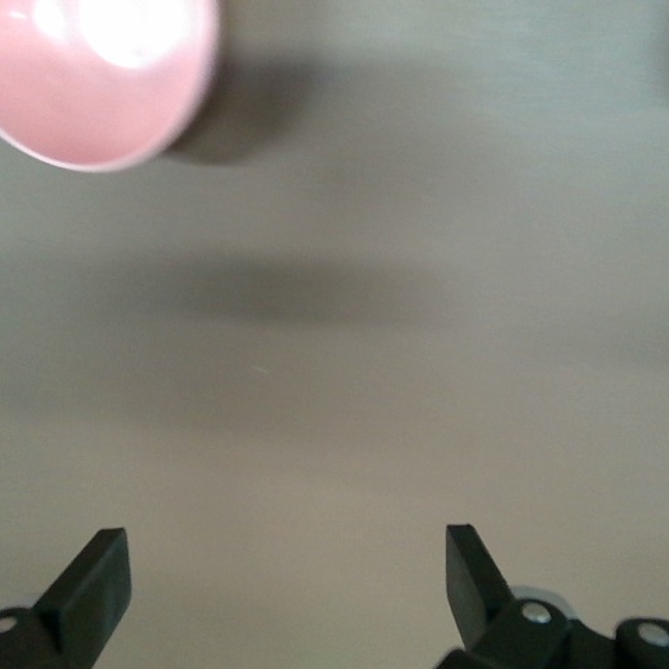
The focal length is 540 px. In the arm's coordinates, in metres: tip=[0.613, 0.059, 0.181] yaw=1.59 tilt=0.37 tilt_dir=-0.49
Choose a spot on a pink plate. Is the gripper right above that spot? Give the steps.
Pink plate: pixel (91, 84)
Spot straight below the gripper: (362, 303)
Offset right in the picture ≈ -0.152 m
Offset up in the picture ≈ 0.125 m
Picture right, in the arm's axes = (cos(yaw), sin(yaw)) = (cos(1.59), sin(1.59)) = (-0.019, 1.000)
Picture up, in the arm's axes = (-sin(yaw), cos(yaw)) = (-1.000, -0.019)
Move = offset right × picture right + offset up × picture up = -0.152 × (-0.019, 1.000) + 0.125 × (-1.000, -0.019) = (-0.122, -0.154) m
New position = tip + move = (0.613, 0.059) + (-0.122, -0.154) = (0.491, -0.095) m
Distance to move = √((-0.122)² + (-0.154)²) = 0.196 m
Lined up (within 0.02 m)? 0.196 ≥ 0.02, so no
